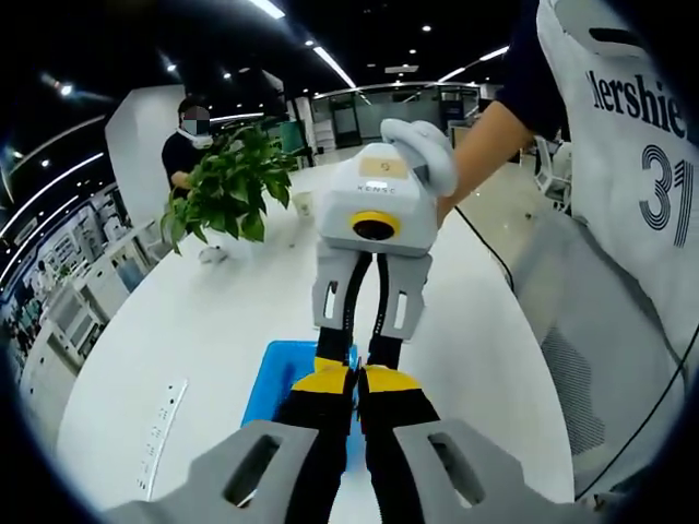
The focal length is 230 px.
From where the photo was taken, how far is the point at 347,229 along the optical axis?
5.17 inches

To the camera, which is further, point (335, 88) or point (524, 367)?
point (335, 88)

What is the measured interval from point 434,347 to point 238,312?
37.4cm

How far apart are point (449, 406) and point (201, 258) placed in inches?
29.85

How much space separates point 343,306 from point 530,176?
4.776 m

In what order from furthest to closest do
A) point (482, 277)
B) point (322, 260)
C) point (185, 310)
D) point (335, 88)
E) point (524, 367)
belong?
point (335, 88) > point (185, 310) > point (482, 277) > point (524, 367) > point (322, 260)

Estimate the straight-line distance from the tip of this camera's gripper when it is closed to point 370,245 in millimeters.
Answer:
80

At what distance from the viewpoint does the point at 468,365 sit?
260 mm

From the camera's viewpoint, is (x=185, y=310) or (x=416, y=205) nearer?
(x=416, y=205)

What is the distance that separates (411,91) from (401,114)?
2.455 ft

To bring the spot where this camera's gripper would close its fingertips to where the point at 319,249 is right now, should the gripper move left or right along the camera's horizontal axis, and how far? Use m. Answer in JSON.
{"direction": "left", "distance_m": 0.029}

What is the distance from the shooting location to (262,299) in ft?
1.476

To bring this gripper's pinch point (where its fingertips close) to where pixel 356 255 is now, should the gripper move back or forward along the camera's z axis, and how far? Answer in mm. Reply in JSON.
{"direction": "forward", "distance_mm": 51}

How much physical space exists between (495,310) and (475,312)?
0.037 m

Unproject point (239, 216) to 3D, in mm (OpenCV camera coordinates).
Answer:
(-268, -110, 490)

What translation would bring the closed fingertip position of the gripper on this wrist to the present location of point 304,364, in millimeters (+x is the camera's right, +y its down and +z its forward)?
(-75, 88, 191)

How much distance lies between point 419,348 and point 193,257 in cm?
81.0

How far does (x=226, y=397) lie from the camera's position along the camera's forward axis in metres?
0.266

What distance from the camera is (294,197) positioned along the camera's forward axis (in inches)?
29.02

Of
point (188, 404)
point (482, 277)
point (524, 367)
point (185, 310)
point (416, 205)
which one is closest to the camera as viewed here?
point (416, 205)

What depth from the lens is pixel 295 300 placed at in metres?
0.432

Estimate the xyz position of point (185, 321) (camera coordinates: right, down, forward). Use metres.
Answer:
(-0.392, 0.136, 0.421)

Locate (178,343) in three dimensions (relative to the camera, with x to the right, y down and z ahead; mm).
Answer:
(-373, 171, 366)

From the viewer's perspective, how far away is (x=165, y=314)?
1.485ft

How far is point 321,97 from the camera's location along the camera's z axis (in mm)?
5010

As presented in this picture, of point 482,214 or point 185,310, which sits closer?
point 185,310

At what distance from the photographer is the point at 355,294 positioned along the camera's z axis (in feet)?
0.554
